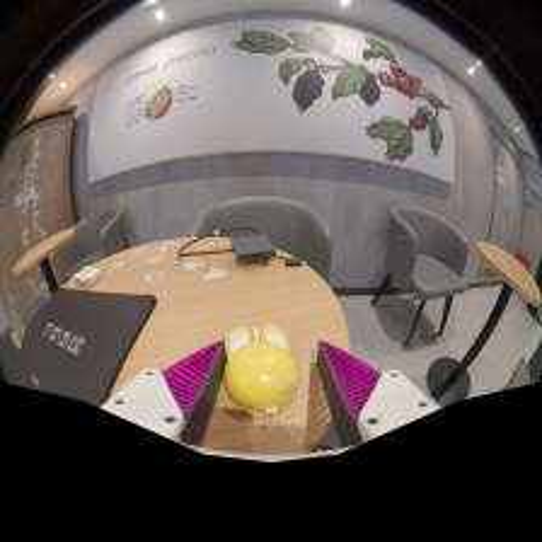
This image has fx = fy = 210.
<question>Please identify which of the spot at (129, 248) and the spot at (373, 148) is nearest the camera.</question>
<answer>The spot at (373, 148).</answer>
<question>From where this photo was taken, how far away is the spot at (303, 95)? In cm, please.</question>
<answer>90.6 cm.</answer>
<question>i need the depth for the spot at (393, 240)
In cm, please.</question>
<answer>112.1 cm.</answer>
<question>please estimate depth for the spot at (296, 332)
In cm, please.</question>
<answer>23.0 cm.</answer>
<question>Estimate the camera's range to the spot at (180, 221). In cm, please.</question>
<answer>137.9 cm.</answer>
<question>For this image, determine the depth of the spot at (414, 310). In cm, please.</question>
<answer>144.8 cm.</answer>
